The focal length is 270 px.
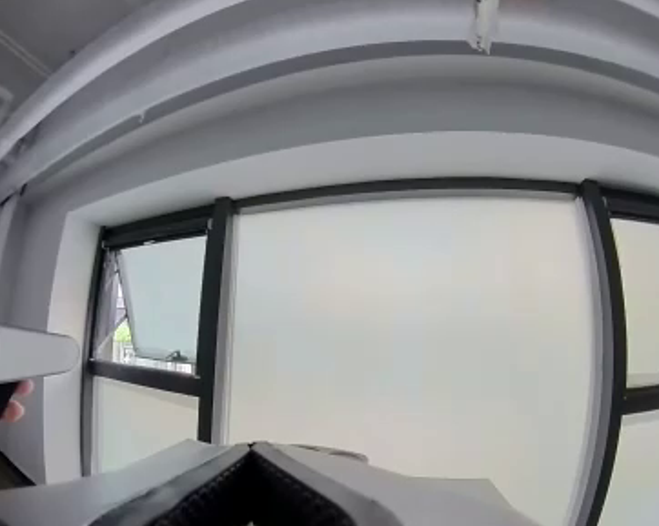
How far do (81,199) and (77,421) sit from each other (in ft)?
4.307

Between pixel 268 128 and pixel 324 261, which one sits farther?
pixel 324 261

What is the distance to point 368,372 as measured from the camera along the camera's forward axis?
1.019 meters

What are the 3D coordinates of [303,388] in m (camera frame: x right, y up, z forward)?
(-0.089, -0.499, 1.026)

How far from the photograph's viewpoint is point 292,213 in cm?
126.6

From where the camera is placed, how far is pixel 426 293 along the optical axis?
1.084 meters

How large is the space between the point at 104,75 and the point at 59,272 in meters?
1.037

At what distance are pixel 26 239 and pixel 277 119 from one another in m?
1.855

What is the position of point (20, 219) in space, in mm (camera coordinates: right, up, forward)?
(-2110, 436, 1192)

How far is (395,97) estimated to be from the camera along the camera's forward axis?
96.0 cm

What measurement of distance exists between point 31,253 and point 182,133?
1305mm

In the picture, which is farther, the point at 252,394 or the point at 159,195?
the point at 159,195

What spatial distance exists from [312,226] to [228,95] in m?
0.637

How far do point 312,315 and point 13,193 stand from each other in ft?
7.013

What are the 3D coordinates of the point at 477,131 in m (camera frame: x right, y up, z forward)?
(0.495, 0.430, 0.880)

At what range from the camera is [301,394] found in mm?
1021

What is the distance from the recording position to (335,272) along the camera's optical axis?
1.155 meters

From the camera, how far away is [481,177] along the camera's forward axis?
1.134 metres

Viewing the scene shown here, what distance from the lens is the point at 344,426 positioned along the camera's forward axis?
963mm

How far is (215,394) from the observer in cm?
98.0

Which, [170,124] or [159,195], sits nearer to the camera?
[170,124]
